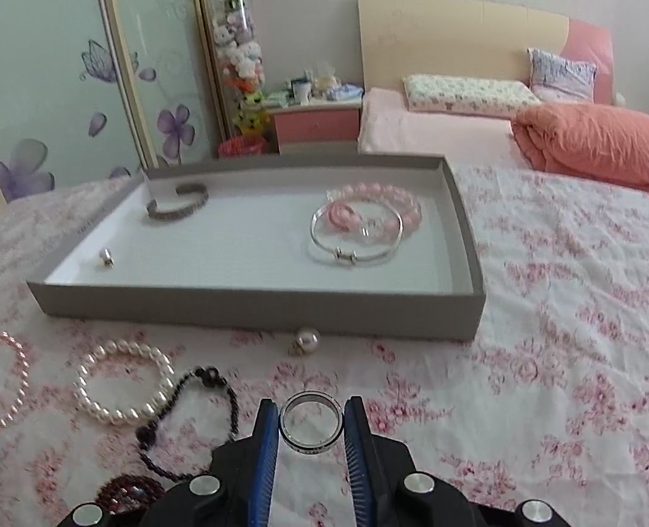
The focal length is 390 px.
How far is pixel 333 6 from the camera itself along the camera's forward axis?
183.5cm

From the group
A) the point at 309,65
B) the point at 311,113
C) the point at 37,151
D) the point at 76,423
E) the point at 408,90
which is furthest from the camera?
the point at 309,65

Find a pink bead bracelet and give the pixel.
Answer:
(379, 203)

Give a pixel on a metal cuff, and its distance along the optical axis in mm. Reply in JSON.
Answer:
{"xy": [177, 201], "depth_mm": 392}

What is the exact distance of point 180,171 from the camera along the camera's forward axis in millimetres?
403

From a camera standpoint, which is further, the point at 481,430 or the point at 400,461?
the point at 481,430

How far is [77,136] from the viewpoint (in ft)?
3.759

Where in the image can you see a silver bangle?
(355, 236)

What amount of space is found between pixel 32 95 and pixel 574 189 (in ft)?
4.574

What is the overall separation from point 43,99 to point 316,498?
1389 millimetres

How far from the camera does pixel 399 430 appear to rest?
0.556 feet

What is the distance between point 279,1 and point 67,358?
7.397 ft

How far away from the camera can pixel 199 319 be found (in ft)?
0.756

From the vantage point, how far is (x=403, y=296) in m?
0.195

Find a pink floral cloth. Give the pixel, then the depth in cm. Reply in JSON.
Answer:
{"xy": [597, 345], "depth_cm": 19.4}

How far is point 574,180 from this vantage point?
38.7cm

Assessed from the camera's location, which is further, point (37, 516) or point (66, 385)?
point (66, 385)

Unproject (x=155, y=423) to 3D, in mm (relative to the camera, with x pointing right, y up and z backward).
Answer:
(-89, -82, -178)

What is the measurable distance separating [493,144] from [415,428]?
138.8 cm

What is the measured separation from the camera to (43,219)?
0.438 m

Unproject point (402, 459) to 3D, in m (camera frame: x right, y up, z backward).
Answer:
(0.020, -0.048, -0.086)
